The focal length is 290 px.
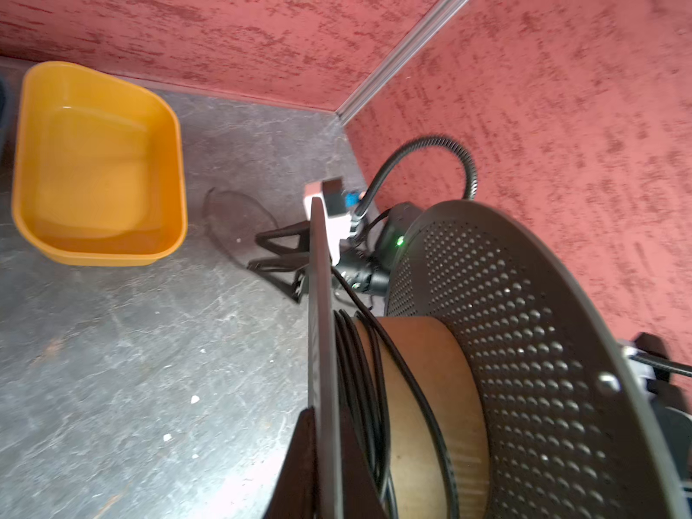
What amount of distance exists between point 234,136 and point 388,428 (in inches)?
23.40

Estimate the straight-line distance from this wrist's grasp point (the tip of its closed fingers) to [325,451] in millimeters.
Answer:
27

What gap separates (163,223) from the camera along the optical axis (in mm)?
407

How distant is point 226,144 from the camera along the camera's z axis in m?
0.546

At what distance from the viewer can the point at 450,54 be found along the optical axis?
0.703m

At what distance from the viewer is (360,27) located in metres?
0.618

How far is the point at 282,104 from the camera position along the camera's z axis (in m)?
0.699

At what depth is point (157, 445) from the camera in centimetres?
33.9

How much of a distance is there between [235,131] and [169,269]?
304 mm

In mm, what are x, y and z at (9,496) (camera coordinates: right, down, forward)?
(-317, 209, 250)

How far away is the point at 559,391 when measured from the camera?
0.281 ft

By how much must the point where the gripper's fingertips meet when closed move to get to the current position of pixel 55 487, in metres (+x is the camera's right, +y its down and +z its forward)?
(-0.285, 0.165, 0.178)

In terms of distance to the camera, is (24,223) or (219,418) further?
(219,418)

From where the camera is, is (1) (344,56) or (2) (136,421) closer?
(2) (136,421)

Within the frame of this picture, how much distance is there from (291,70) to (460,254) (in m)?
0.660

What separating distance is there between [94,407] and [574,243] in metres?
0.850

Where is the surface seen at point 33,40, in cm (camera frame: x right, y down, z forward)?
(-42.0, -27.6, 35.7)

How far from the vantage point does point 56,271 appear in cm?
32.0

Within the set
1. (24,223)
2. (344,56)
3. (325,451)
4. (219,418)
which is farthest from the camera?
(344,56)

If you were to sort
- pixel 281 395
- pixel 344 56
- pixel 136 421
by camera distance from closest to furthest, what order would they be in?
pixel 136 421
pixel 281 395
pixel 344 56

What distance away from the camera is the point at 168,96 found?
491 mm

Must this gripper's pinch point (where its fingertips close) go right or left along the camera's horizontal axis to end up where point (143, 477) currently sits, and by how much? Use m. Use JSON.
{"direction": "left", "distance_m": 0.227}

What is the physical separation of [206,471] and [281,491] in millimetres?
406

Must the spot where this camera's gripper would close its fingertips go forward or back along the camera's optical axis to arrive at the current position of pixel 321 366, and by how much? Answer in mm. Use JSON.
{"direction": "back", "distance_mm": 21}

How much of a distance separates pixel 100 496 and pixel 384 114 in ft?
2.958

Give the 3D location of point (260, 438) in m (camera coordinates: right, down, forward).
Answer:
(-0.129, 0.249, 0.426)

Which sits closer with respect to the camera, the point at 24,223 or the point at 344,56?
the point at 24,223
